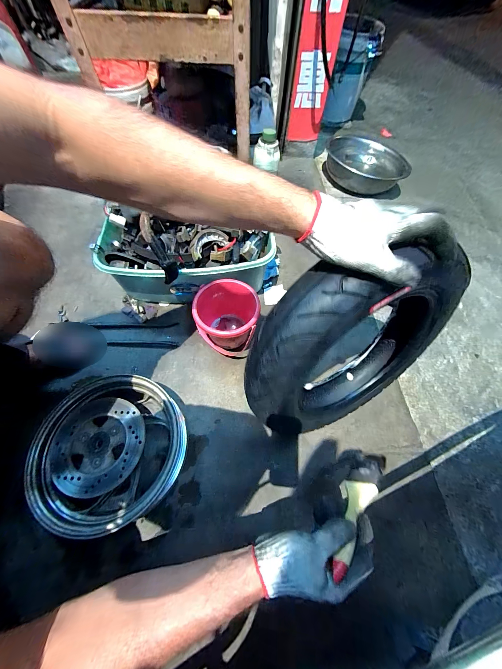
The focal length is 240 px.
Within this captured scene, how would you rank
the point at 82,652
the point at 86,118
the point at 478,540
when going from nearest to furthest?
1. the point at 86,118
2. the point at 82,652
3. the point at 478,540

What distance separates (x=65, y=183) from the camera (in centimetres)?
23.0

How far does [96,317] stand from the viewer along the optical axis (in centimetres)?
66.2

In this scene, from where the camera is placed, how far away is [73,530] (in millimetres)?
389

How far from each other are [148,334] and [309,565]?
57.4 cm

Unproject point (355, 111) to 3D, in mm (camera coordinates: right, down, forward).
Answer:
(730, -1555, 1657)

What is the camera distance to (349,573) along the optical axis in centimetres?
26.3

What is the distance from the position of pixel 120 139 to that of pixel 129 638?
46.1cm

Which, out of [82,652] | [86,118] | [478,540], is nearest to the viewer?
[86,118]

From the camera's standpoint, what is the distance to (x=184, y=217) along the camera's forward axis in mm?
250

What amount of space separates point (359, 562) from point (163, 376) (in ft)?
1.591

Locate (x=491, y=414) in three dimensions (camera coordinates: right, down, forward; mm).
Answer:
(616, 204, 608)

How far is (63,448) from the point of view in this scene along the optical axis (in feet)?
1.388

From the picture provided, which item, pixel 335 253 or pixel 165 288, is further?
pixel 165 288

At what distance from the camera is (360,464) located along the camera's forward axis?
0.374 m

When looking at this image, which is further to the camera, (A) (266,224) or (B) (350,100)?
(B) (350,100)

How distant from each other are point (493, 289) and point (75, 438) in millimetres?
1364

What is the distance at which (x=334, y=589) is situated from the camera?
10.16 inches

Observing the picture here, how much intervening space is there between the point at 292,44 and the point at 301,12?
7.0cm

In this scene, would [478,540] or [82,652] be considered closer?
[82,652]

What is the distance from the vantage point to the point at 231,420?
54.7 cm

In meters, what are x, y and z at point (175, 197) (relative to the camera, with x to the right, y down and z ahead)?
(-0.073, -0.134, 0.232)

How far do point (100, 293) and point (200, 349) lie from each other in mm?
369
